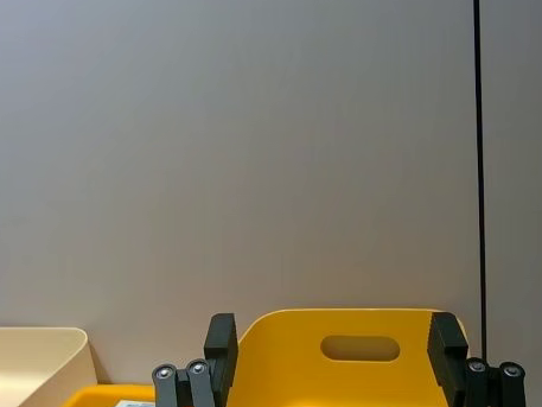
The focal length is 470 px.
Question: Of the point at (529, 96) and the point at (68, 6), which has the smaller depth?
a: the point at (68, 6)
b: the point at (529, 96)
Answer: b

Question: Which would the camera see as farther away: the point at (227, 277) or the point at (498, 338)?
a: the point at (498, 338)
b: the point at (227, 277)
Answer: b

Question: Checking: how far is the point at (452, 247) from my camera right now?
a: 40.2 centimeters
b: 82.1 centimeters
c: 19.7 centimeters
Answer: a

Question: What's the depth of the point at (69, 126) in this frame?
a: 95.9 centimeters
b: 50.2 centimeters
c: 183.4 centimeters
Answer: b

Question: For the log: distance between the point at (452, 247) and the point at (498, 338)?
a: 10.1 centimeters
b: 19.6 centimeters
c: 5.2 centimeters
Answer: a

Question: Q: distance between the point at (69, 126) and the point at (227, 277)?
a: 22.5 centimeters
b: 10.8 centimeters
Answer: a

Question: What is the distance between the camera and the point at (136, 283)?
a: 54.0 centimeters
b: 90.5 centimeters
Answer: a

